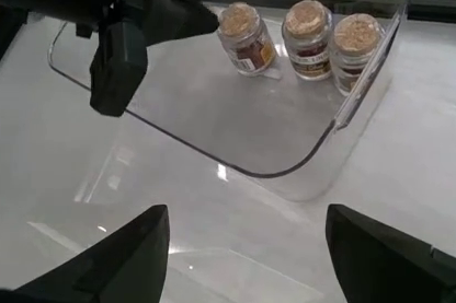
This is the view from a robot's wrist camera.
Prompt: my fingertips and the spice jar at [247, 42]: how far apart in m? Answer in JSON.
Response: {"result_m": 0.214}

